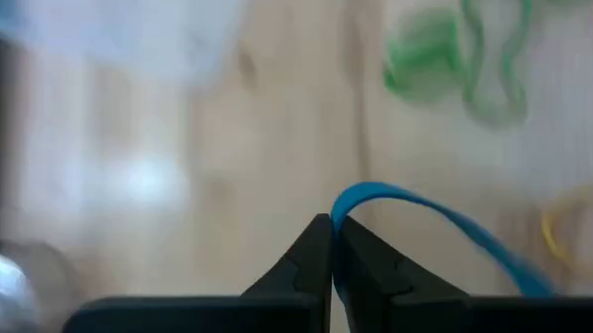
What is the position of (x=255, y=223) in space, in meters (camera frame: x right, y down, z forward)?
(-0.024, 0.034, 0.193)

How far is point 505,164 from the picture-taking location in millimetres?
141

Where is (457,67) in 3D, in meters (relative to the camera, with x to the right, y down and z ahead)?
(0.077, -0.048, 0.153)

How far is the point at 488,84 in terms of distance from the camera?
146 mm

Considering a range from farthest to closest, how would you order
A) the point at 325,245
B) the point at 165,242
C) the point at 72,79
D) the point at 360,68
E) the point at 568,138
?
the point at 72,79 > the point at 165,242 > the point at 360,68 > the point at 568,138 > the point at 325,245

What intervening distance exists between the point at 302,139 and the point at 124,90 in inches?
6.32

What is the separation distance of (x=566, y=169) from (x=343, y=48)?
0.394 ft

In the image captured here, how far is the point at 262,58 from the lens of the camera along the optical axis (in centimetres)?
20.2

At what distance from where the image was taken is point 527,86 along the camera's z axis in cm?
14.0

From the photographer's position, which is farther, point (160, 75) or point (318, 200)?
point (160, 75)

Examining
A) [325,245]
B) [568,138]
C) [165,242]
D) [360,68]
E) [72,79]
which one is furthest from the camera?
[72,79]

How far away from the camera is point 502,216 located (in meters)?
0.139

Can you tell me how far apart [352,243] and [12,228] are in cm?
35.9

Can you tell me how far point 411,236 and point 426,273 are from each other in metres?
0.095

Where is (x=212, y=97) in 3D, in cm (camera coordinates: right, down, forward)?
(-5.5, -4.6, 21.6)

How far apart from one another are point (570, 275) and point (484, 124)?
7.2 centimetres

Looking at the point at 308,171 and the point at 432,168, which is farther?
the point at 308,171

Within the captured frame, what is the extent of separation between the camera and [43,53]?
308 millimetres

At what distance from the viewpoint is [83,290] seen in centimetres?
25.4

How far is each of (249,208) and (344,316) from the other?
80 mm

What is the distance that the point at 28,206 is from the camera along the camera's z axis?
0.297m

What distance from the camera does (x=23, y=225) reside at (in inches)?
11.69

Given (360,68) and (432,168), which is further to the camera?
(360,68)
